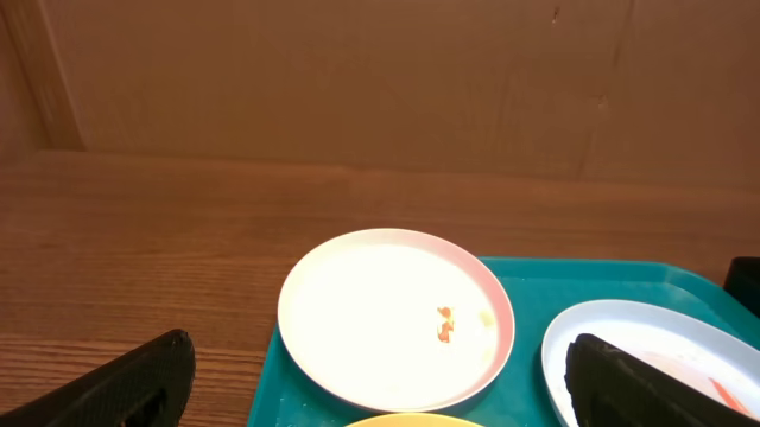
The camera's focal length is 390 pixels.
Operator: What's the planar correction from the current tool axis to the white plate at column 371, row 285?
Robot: 0.010 m left, 0.140 m down.
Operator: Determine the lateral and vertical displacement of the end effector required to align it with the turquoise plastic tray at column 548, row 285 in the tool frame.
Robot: 0.166 m right, 0.160 m down.
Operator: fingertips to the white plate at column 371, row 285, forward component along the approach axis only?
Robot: 0.217 m.
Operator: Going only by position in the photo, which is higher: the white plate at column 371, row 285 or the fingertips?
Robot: The white plate at column 371, row 285.
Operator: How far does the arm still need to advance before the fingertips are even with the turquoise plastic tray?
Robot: 0.243 m.
